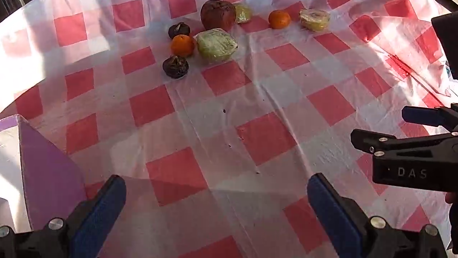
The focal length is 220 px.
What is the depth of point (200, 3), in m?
0.412
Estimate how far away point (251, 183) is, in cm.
22.8
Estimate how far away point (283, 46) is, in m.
0.362
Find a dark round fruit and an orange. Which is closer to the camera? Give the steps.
Dark round fruit: pixel (175, 66), depth ~ 31.4 cm
Orange: pixel (279, 19), depth ~ 37.4 cm
Comparison: 31.4 < 37.4
Closer to the camera: dark round fruit
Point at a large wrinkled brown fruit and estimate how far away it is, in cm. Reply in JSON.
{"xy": [217, 14], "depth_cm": 34.9}
